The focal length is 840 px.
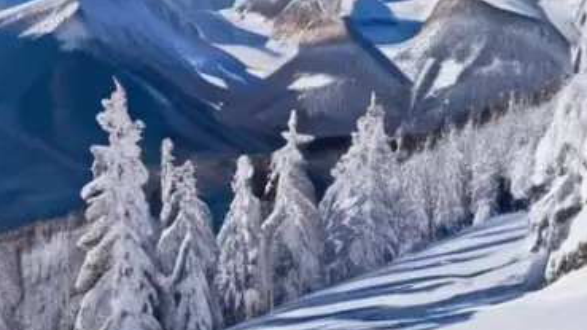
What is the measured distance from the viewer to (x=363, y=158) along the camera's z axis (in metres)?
56.1

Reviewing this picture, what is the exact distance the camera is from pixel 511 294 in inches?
838

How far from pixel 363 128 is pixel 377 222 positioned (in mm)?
6260

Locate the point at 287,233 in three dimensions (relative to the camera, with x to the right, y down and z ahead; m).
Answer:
(-0.44, 3.96, 49.59)

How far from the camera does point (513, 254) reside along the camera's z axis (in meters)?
30.7

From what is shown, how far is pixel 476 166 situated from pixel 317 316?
191 feet

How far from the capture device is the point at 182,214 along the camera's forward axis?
36.3 meters

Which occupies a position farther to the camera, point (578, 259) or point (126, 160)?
point (126, 160)

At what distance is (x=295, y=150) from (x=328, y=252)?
833 cm

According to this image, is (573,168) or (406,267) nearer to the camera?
(573,168)

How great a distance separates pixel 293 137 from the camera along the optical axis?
47758 mm

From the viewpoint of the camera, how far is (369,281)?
34.9 m

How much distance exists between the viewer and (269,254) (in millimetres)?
48391

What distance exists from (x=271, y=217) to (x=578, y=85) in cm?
3172

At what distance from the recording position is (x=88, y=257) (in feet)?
103

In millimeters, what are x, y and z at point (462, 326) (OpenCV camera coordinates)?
(2247, 2164, 11875)

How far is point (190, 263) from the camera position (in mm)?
36502

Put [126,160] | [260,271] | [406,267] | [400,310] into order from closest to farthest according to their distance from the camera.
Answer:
[400,310]
[126,160]
[406,267]
[260,271]

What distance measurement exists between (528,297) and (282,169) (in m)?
35.0

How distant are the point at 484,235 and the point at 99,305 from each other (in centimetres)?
2107

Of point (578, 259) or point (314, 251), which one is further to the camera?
point (314, 251)

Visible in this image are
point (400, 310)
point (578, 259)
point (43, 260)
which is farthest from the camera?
point (43, 260)

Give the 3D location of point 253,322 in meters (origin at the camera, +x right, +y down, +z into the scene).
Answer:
(-1.45, 5.55, 30.11)
